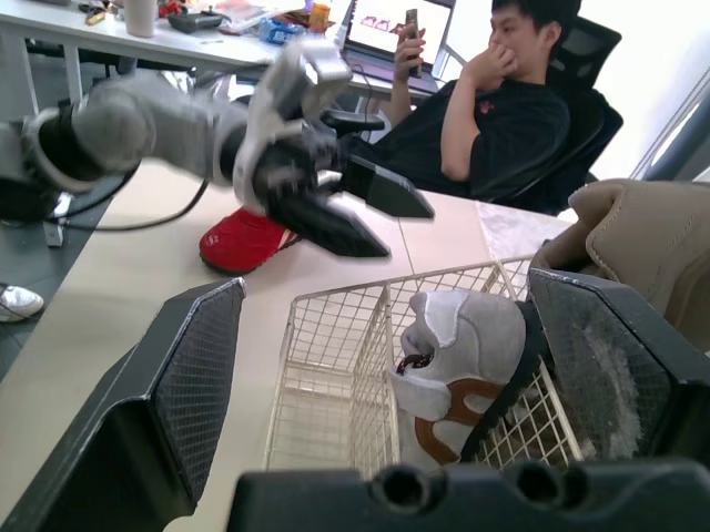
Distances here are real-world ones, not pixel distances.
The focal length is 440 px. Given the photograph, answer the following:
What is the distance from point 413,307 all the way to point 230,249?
0.275m

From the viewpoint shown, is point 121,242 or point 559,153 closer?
point 121,242

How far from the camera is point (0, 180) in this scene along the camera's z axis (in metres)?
0.336

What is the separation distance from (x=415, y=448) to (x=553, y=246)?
142 mm

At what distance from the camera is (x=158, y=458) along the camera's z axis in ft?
0.211

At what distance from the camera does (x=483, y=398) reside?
0.755 ft

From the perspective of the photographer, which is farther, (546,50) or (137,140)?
(546,50)

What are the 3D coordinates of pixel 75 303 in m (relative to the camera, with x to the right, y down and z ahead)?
(-0.259, 0.034, 0.395)

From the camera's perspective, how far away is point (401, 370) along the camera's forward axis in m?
0.240

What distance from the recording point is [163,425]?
0.062 meters

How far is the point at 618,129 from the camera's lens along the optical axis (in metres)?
1.011

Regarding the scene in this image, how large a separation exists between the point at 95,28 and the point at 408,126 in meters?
0.803

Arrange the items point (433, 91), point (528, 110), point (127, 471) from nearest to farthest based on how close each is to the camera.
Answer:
point (127, 471) < point (528, 110) < point (433, 91)

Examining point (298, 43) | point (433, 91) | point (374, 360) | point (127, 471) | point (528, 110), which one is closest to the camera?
point (127, 471)

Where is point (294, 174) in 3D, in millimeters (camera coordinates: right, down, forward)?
(-40, -59, 279)

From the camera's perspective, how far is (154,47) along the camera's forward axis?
1070mm

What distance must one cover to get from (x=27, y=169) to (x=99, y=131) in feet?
0.253

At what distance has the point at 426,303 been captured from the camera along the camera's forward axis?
0.236m

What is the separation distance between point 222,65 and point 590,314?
1240 mm

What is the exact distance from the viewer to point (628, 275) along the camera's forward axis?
16.8 centimetres

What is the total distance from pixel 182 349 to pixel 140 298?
0.398 metres

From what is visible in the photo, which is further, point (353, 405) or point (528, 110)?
point (528, 110)

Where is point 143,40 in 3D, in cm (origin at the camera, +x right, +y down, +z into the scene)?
(-53.0, -56.3, 106.6)
